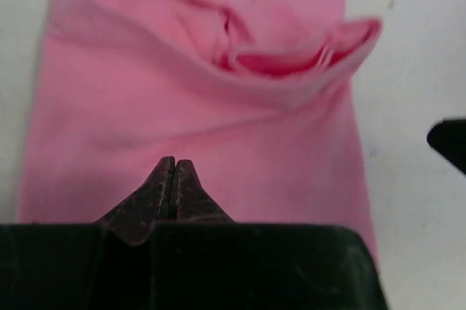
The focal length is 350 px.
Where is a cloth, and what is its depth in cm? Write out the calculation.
Position in the image: (201, 44)
Opposite edges: (44, 54), (348, 81)
Span in pixels = sqrt((348 - 44)^2 + (81 - 54)^2) = 305 px
Actual span ≈ 22.3 cm
Depth = focal length * actual span / span in pixels = 350 * 22.3 / 305 = 25.6 cm
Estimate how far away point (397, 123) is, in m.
0.293
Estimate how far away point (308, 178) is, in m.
0.255
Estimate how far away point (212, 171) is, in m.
0.233
